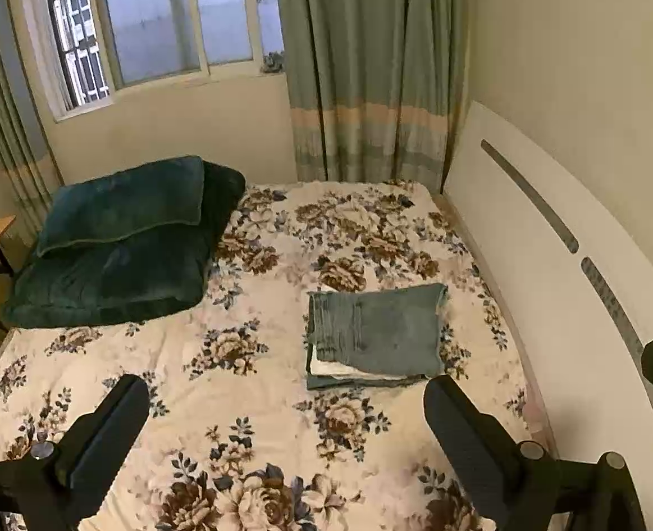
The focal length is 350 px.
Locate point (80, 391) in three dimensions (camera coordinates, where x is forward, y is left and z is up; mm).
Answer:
(784, 722, -376)

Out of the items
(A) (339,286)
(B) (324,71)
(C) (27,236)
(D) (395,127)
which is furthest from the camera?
(C) (27,236)

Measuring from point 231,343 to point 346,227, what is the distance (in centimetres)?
65.6

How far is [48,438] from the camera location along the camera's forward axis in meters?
0.648

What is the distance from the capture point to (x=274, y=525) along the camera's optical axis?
0.584m

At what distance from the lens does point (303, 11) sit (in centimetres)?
118.8

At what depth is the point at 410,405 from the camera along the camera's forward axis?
0.813 meters

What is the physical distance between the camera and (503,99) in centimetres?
116.4

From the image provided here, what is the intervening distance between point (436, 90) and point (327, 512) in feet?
5.389

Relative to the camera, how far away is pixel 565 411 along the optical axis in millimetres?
711

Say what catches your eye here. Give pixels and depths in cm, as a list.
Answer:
- dark green folded quilt [125, 244]: 107.1 cm
- bed [260, 435]: 75.0 cm
- pants [378, 331]: 81.1 cm

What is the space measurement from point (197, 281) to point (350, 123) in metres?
1.054

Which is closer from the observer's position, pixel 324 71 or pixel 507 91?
pixel 507 91

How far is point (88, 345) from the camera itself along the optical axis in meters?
0.911

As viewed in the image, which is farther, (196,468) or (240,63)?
(240,63)

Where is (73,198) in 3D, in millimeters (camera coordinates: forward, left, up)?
(1116, 1025, 290)

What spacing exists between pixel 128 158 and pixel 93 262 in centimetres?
100.7

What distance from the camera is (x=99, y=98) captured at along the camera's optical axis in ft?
5.420
